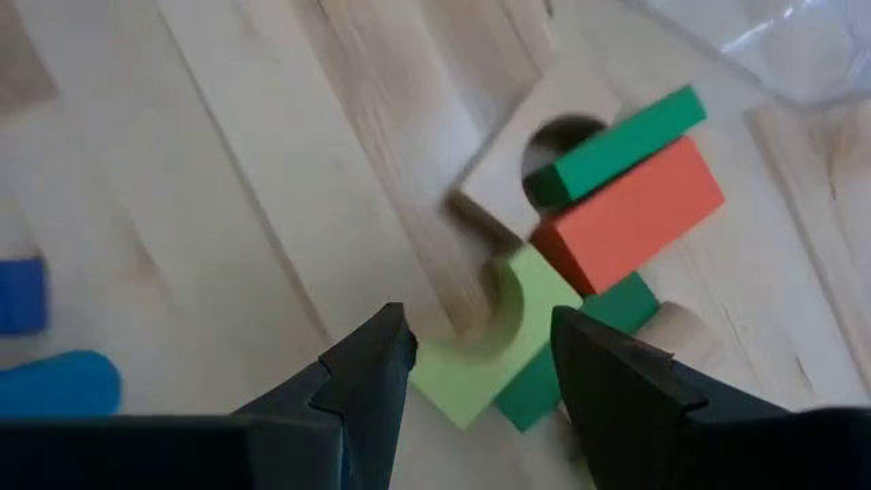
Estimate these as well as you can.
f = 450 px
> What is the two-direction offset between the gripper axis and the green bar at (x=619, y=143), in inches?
right: 2.0 inches and up: 1.4 inches
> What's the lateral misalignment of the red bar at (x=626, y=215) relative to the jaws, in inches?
right: 2.1 inches
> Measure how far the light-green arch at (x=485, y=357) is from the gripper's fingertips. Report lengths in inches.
1.8 inches
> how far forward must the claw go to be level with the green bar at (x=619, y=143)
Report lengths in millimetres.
61 millimetres
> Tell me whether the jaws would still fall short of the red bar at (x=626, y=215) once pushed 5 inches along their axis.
no
